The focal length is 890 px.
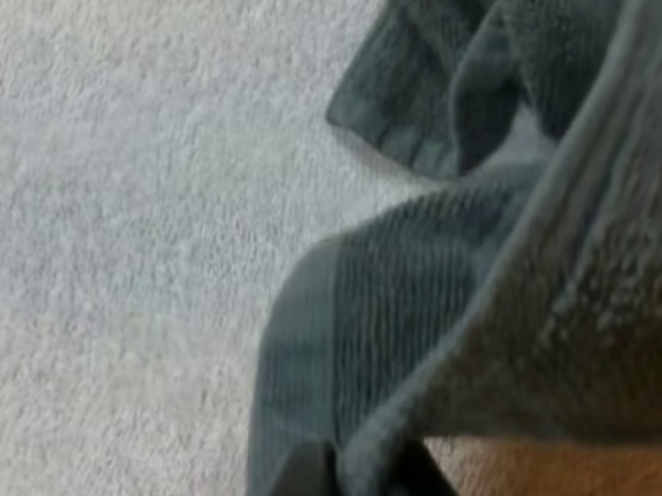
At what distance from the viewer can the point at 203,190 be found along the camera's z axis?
0.31 m

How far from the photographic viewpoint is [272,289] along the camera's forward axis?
0.961 ft

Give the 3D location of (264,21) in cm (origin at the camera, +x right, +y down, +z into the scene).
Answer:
(-2.4, -8.1, 32.5)

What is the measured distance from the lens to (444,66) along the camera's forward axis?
0.987 ft

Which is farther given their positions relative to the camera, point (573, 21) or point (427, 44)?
point (427, 44)

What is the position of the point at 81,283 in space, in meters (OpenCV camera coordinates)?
(-0.084, 0.012, 0.301)

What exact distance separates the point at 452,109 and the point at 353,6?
58mm

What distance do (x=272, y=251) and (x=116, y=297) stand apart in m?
0.06

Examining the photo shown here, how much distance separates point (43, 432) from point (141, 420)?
0.107ft

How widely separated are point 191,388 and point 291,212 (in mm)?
67

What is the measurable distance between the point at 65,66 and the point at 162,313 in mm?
102

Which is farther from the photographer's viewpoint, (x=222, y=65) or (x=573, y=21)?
(x=222, y=65)

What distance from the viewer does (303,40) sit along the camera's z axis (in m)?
0.32

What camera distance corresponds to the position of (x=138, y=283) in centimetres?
29.9

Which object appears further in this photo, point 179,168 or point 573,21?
point 179,168

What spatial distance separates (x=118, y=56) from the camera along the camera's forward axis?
0.33 metres

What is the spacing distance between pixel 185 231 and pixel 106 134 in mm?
48

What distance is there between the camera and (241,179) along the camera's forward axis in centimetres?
30.6

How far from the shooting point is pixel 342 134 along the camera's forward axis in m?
0.31

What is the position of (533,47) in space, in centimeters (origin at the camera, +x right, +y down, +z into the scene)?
(5.7, -5.7, 26.0)

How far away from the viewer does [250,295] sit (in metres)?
0.29
